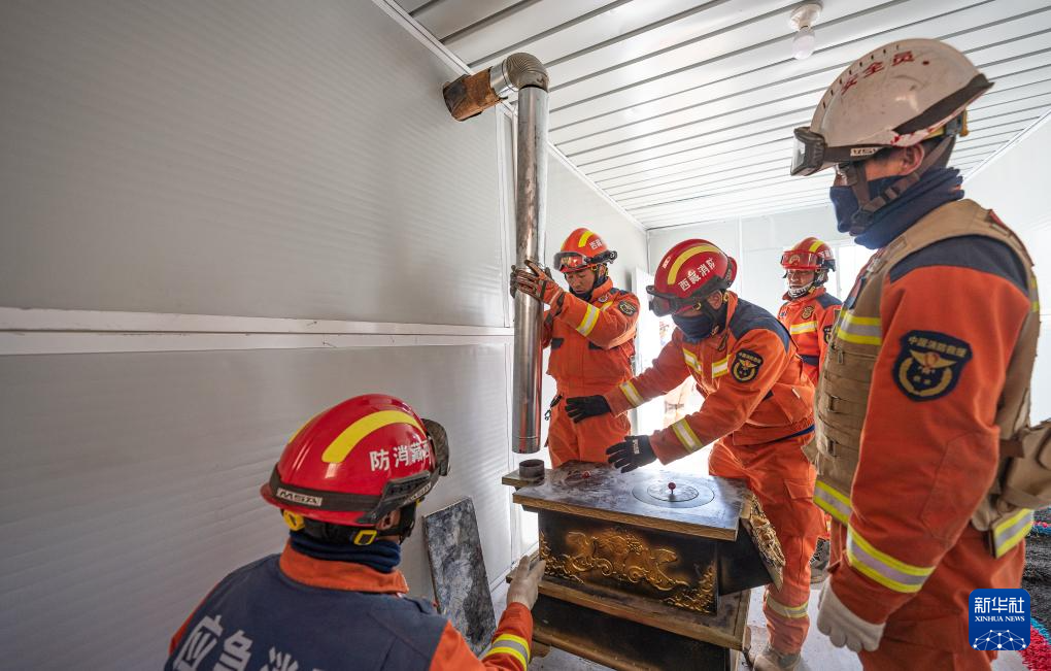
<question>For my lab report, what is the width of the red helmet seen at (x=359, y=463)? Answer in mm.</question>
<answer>About 204 millimeters, judging by the image.</answer>
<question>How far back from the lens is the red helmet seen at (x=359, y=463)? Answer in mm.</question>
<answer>About 816 millimeters.</answer>
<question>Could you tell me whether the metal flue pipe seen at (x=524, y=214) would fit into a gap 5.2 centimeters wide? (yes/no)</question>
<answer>No.</answer>
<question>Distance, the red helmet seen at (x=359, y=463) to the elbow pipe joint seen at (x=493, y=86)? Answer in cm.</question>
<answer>Roughly 144.1 centimeters.</answer>
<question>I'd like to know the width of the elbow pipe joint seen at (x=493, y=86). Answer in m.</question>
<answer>Best guess: 0.120 meters.</answer>
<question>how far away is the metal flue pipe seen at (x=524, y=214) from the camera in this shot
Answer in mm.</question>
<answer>It's 1861 millimeters away.</answer>
